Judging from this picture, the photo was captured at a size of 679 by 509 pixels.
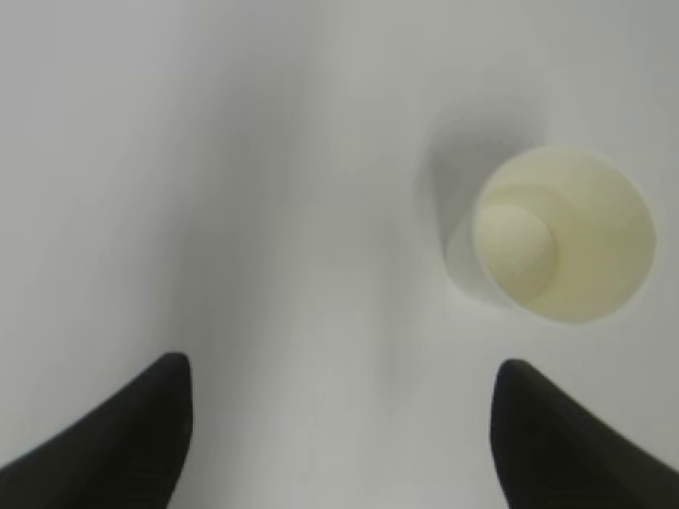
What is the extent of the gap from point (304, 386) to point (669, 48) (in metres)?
0.293

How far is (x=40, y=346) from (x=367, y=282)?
173 mm

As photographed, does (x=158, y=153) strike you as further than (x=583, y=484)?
Yes

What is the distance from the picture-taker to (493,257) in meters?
0.296

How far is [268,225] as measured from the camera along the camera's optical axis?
296mm

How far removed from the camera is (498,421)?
0.116 m

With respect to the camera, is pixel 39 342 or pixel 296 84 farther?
pixel 296 84

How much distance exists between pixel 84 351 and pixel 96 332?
11mm

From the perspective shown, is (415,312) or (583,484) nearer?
(583,484)

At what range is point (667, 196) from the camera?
305 mm

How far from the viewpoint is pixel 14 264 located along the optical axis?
0.946ft

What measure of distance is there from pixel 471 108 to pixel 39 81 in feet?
0.821

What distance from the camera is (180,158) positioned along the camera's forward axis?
302mm

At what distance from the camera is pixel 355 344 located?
0.286 meters

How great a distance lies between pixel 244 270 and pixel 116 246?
71mm

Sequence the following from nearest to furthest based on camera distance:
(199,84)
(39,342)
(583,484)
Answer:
(583,484) → (39,342) → (199,84)

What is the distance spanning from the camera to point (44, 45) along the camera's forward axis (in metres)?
0.313

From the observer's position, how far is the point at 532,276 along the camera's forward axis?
0.967 ft

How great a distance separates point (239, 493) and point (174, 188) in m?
0.163

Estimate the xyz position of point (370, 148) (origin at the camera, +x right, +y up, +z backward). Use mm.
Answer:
(18, 61, -306)

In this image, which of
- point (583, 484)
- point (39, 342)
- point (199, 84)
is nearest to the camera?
point (583, 484)

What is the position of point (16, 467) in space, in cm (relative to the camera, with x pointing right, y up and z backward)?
(-4.5, -3.0, -7.6)

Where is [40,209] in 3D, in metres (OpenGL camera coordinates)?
(-0.163, 0.024, -0.294)
